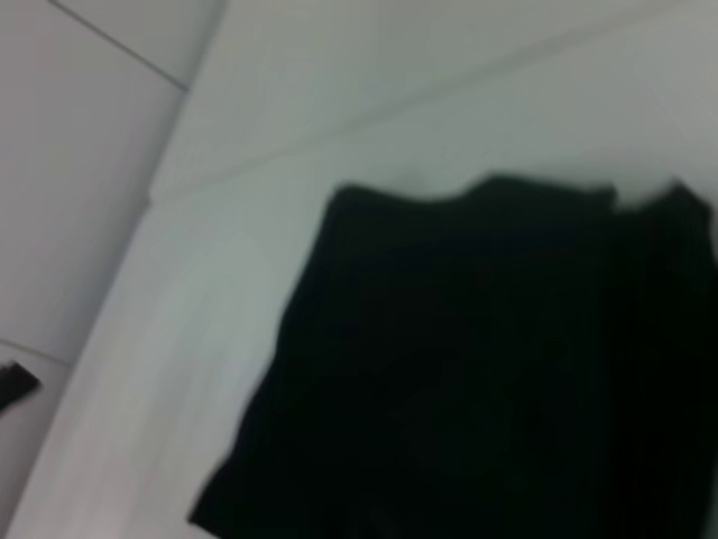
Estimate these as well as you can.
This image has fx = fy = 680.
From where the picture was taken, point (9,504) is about 78 cm away.
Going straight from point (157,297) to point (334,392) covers 35 cm.
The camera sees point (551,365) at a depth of 30 cm.
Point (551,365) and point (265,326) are 26 cm apart.
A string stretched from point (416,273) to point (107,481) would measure 37 cm.
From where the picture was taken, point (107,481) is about 59 cm away.
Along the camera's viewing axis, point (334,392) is 39 cm out.
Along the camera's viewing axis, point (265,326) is 50 cm out.
